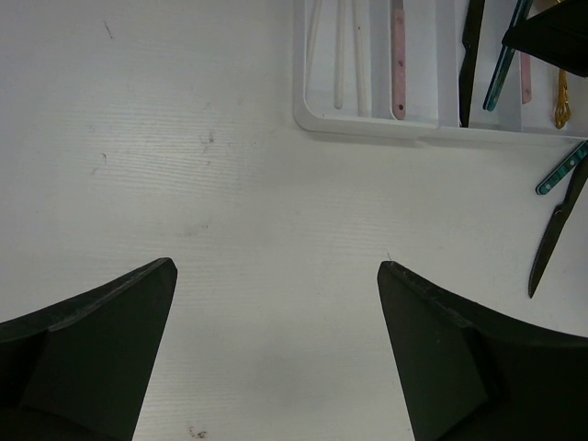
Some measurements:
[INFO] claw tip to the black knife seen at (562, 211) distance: 43.3 centimeters.
